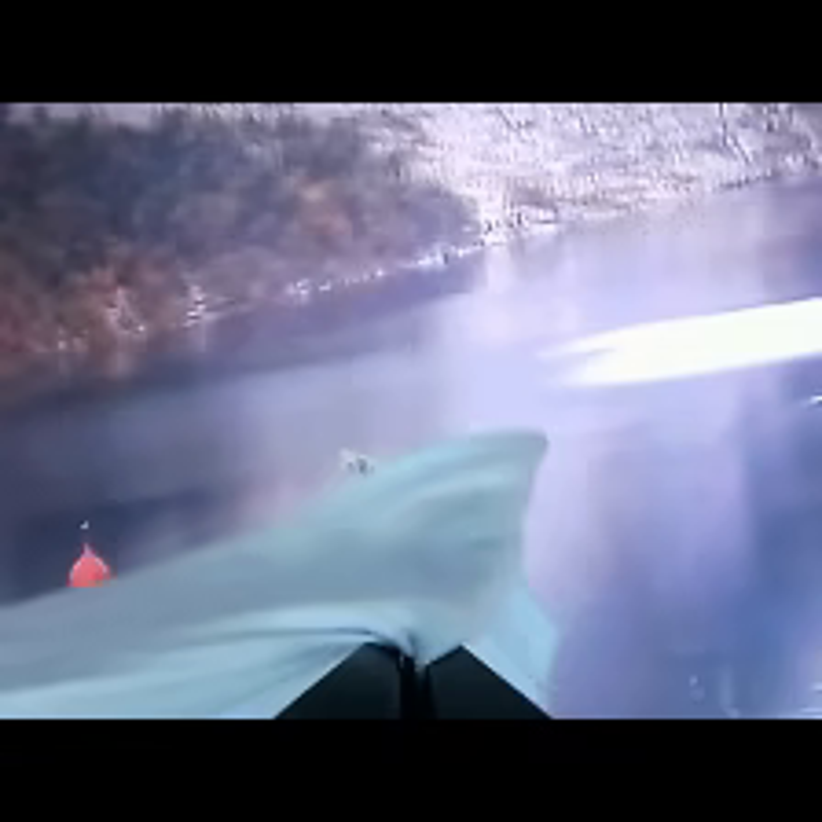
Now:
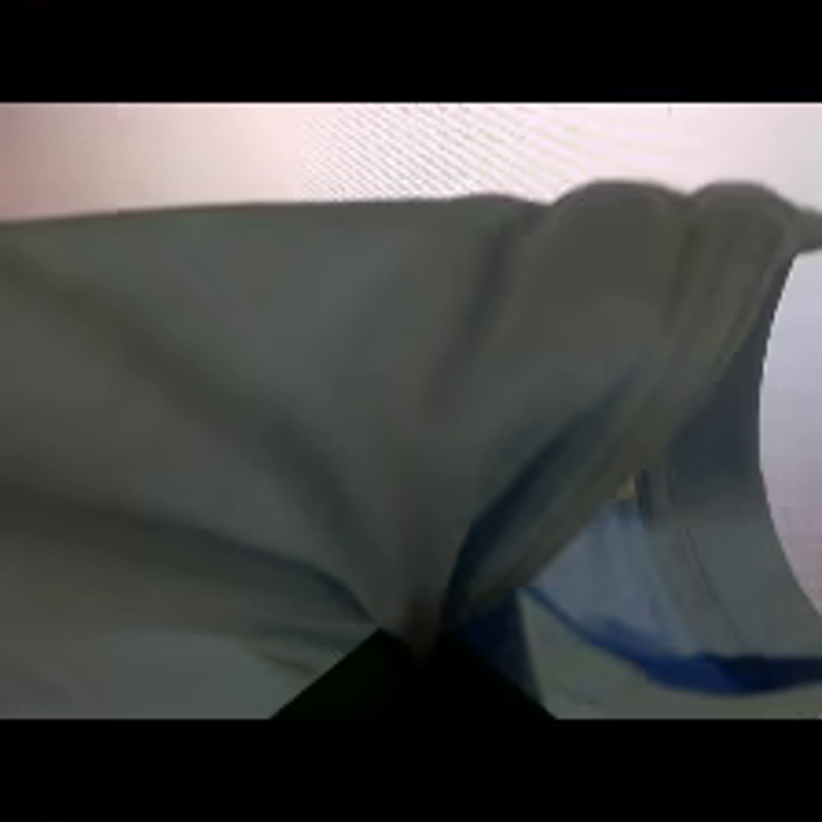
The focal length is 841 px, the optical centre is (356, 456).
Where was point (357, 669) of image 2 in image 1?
on the gripper
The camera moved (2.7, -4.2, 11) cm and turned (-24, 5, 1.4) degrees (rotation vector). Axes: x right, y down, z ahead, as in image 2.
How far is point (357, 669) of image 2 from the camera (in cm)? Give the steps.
Match in image 1: it moves with the camera, so can't triangulate
Depth by eye ≈ 15.8 cm
